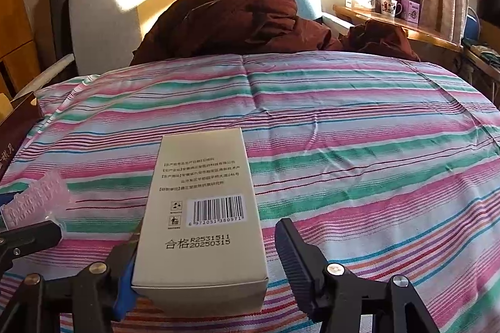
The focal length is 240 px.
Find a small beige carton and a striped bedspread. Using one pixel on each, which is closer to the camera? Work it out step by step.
Small beige carton: at (200, 264), depth ~ 8.2 cm
Striped bedspread: at (393, 167), depth ~ 16.7 cm
Depths: 8.2 < 16.7
Closer: small beige carton
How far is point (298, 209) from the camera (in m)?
0.153
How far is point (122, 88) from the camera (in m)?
0.351
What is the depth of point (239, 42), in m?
0.384
